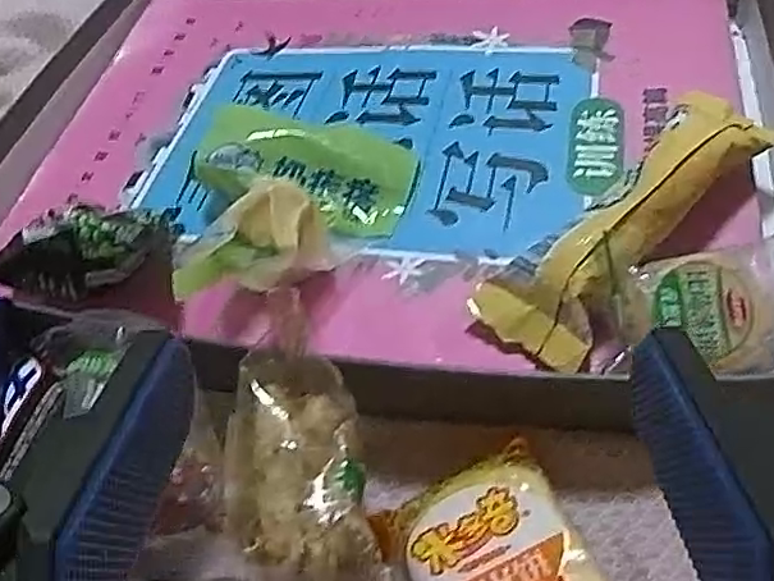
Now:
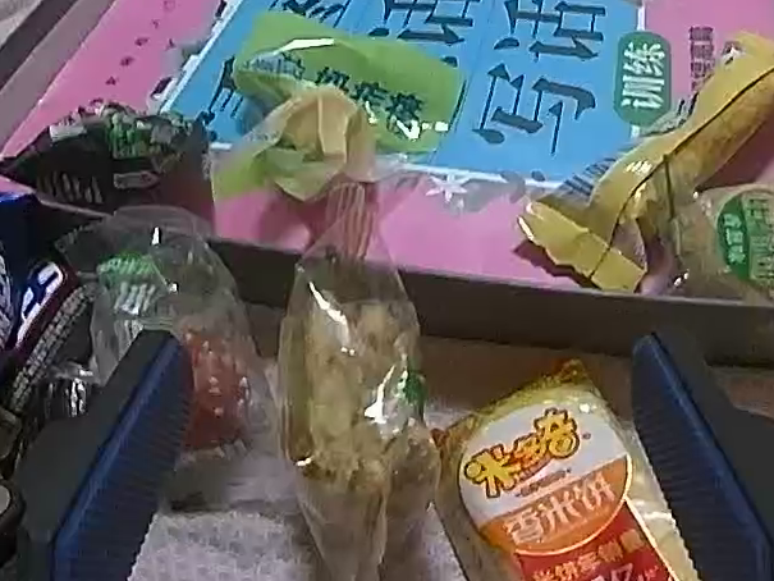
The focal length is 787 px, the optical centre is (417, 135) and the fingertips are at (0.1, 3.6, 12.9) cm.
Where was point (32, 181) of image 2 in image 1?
[10, 281]
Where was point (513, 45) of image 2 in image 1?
[468, 121]
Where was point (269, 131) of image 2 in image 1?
[225, 227]
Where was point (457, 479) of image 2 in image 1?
[404, 557]
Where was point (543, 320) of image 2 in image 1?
[487, 400]
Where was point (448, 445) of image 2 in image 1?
[396, 526]
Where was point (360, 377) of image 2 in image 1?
[301, 468]
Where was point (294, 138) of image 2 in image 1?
[249, 234]
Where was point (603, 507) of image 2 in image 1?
out of view
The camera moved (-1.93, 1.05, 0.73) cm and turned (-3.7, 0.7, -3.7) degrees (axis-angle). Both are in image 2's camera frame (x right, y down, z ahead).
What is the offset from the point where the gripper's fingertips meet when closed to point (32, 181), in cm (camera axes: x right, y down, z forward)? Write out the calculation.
Same point in image 1: (10, 281)
Lens distortion: too large to triangulate
Estimated depth ~ 22.5 cm
Right of the camera ~ -12.0 cm
Down from the camera ~ 1.4 cm
Offset = (right, down, depth) - fingertips = (-12.0, 1.4, 22.5) - (0.1, 3.6, 12.9) = (-12.1, -2.2, 9.6) cm
Between the fingers? no
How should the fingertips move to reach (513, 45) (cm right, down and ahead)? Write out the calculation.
Same point in image 1: (468, 121)
Lens distortion: small
With the camera's turn undone = (468, 121) rotated by (3.7, -0.7, 3.7) degrees = (461, 73)
Disparity in x = 461 - 513 = -52 px
Pixels from centre = 461 - 417 = 44 px
Depth = (focal length * move right - pixels from centre * move ahead) / disparity = (787 * (-1.93) - 44 * 0.73) / (-52) = (-1518.91 - 32.12) / (-52) = -1551.03 / (-52) = 29.8 cm
Right of the camera = (x - centre x) * depth / focal length = (513 - 417) * 29.8 / 787 = 3.6 cm
Down from the camera = (y - centre y) * depth / focal length = (45 - 135) * 29.8 / 787 = -3.4 cm
Offset = (right, down, depth) - fingertips = (3.6, -3.4, 29.8) - (0.1, 3.6, 12.9) = (3.5, -7.0, 16.9) cm
Between the fingers? no
